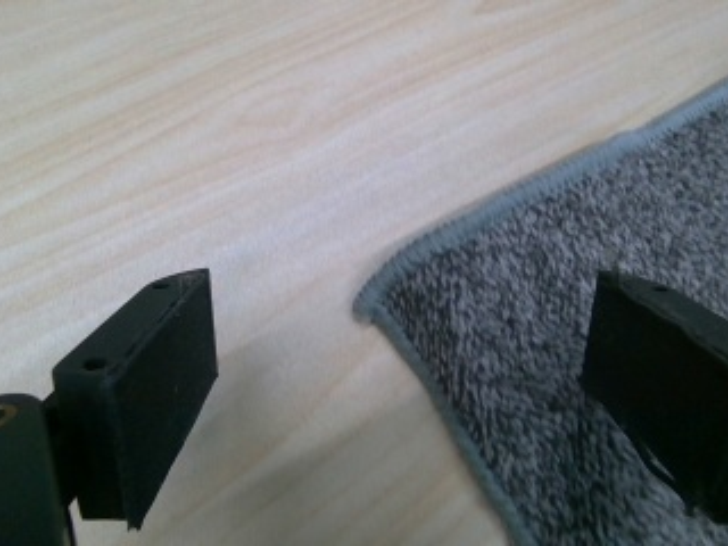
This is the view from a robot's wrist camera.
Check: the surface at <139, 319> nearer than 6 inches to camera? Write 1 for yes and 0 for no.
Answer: 1
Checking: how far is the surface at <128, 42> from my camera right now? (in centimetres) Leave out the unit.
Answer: 14.3
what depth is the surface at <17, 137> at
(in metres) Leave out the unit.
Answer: 0.129
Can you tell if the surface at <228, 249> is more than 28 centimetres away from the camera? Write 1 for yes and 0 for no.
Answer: 0
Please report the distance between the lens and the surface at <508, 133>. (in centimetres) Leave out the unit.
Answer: 14.5
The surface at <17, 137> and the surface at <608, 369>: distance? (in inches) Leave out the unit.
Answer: 6.0
